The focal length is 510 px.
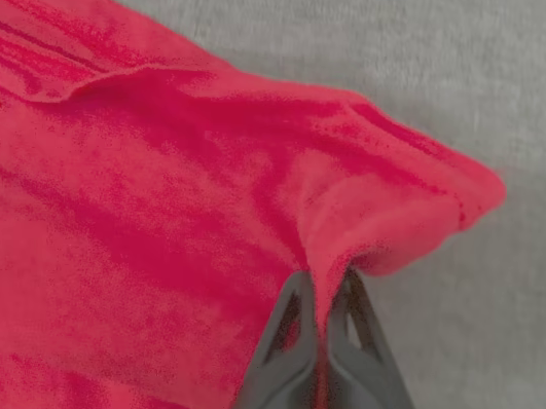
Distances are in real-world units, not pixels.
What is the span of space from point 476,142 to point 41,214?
5.56 inches

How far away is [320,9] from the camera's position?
17.0cm

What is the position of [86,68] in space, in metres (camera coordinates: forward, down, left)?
(0.171, -0.045, 0.062)

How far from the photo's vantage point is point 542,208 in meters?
0.16

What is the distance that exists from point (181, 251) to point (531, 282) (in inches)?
4.31

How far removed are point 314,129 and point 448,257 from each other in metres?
0.06

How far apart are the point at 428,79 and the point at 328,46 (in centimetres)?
3.5

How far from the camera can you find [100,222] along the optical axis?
0.16 meters

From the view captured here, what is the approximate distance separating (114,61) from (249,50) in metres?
0.04

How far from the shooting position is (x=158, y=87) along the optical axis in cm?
16.5

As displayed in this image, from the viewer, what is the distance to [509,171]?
161mm

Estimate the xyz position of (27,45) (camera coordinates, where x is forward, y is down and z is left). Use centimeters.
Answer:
(17.5, -5.4, 8.3)

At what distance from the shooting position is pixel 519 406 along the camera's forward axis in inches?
5.97

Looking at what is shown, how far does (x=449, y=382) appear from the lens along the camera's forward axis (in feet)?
0.50

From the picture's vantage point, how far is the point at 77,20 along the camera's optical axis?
0.564 ft

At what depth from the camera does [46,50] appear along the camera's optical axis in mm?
175

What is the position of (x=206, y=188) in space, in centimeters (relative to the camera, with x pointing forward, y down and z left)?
(16.5, -0.5, 2.1)
